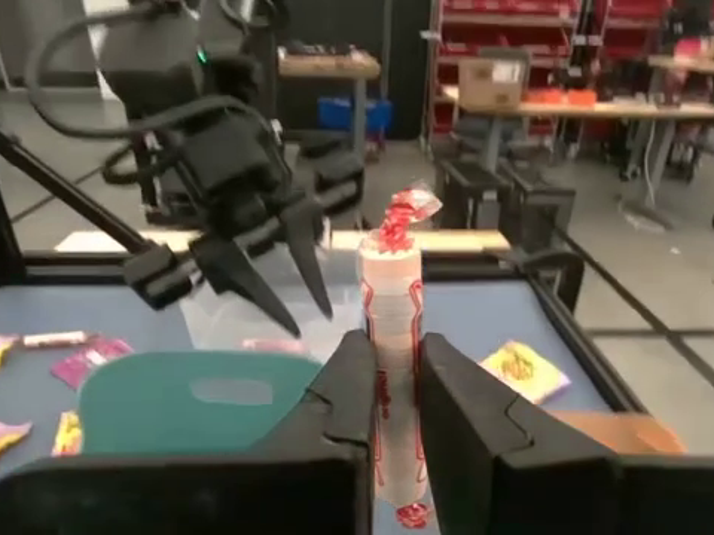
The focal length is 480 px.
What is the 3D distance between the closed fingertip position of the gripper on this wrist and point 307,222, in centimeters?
24.3

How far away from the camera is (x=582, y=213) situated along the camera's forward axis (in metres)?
3.264

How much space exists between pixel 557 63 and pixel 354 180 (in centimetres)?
401.8

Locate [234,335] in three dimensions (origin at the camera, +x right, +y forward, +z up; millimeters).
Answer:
(-128, 505, -71)

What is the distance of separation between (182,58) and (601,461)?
1.052 feet

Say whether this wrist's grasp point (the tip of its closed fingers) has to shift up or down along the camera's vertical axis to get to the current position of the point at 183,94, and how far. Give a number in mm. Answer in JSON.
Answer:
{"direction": "up", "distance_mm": 129}

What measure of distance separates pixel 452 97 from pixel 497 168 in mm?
918

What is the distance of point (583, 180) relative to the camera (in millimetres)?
3861

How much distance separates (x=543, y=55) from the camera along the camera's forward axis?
3721mm

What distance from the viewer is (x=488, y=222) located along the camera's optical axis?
88.99 inches

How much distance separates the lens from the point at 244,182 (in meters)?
0.322

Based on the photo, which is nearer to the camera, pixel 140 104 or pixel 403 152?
pixel 140 104

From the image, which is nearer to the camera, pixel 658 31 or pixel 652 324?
pixel 652 324

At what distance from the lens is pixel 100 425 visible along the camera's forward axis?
0.322 m

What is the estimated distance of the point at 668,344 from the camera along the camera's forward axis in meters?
1.968

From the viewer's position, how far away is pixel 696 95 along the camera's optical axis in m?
3.180

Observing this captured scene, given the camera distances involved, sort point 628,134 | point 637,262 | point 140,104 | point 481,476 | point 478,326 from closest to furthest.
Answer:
point 481,476, point 140,104, point 478,326, point 637,262, point 628,134

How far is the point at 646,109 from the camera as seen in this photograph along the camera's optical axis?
279.0cm

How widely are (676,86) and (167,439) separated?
143.88 inches

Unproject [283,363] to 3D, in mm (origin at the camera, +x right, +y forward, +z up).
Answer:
(-52, 338, -67)

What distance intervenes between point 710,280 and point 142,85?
2896 mm

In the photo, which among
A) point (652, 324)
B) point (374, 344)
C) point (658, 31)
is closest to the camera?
point (374, 344)

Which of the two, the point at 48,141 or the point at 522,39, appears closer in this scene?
the point at 522,39

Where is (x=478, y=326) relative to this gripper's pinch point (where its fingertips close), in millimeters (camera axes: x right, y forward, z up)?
(136, 474, -52)

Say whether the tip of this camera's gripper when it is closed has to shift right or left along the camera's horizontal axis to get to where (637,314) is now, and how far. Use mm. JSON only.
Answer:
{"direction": "right", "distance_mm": 1255}

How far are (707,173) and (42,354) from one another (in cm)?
467.5

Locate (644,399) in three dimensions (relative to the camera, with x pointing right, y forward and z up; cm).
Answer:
(101.5, 168.3, -46.5)
